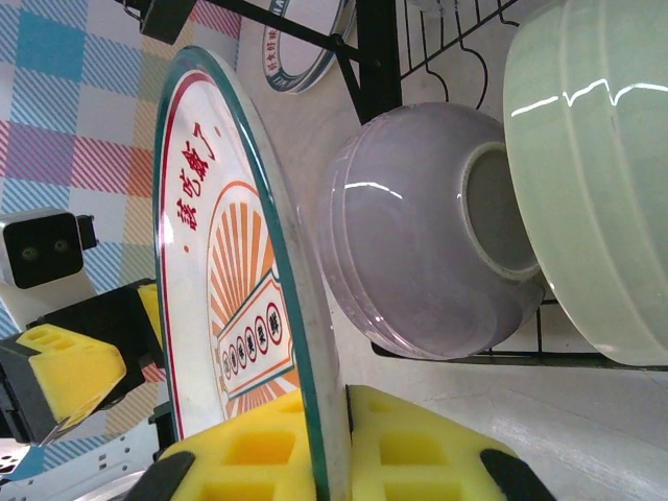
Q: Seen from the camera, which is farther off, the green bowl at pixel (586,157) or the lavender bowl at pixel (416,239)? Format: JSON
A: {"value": "lavender bowl"}
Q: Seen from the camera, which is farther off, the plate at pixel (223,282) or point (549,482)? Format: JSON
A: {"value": "point (549,482)"}
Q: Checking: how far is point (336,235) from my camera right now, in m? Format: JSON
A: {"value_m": 0.212}
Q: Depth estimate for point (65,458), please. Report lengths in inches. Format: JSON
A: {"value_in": 27.6}
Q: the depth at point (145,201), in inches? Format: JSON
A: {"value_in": 29.6}
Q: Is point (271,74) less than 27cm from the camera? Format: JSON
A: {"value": false}
